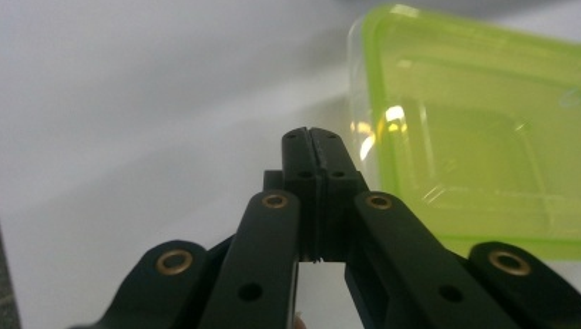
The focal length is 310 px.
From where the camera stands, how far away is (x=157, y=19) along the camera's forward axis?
156 millimetres

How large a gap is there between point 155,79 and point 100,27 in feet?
0.123

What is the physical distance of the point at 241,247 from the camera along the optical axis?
0.203 feet

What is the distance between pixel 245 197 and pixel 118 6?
11.6 centimetres

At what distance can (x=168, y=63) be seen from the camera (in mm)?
149

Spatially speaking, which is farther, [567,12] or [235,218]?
[567,12]

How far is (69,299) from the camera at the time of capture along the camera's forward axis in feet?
0.357

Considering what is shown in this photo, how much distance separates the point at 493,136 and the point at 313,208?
167mm

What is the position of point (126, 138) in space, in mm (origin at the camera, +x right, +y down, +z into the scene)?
(-71, -11, 133)

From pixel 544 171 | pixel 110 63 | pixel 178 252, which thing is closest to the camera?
pixel 178 252

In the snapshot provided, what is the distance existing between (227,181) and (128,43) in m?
0.083

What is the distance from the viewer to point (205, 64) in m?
0.154

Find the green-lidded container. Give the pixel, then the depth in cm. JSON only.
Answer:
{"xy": [477, 126], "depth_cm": 19.5}

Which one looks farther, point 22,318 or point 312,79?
point 312,79

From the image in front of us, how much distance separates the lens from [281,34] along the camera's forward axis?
0.567 ft

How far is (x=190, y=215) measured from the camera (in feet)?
0.422

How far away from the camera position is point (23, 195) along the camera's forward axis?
0.117m

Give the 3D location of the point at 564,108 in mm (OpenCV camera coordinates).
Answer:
(192, -39, 217)
